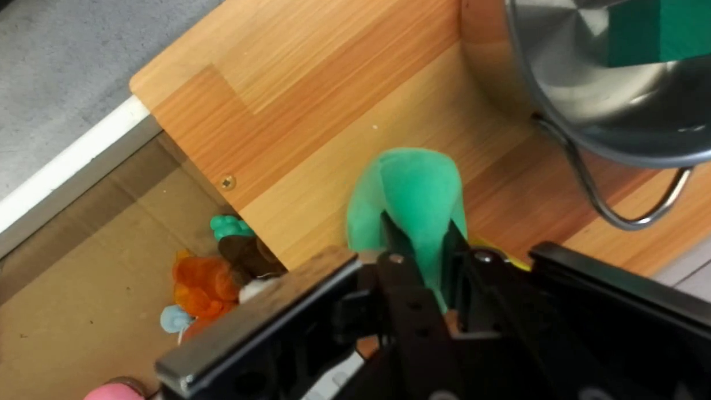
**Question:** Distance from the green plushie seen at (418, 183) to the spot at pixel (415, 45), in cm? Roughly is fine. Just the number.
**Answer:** 7

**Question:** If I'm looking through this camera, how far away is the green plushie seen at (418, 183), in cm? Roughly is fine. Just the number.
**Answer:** 16

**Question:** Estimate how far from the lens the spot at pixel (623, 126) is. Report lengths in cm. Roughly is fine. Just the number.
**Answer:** 18

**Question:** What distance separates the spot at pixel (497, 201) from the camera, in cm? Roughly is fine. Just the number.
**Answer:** 21

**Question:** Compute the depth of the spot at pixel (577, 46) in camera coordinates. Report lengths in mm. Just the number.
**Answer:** 191

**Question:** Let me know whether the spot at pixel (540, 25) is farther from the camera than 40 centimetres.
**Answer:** no

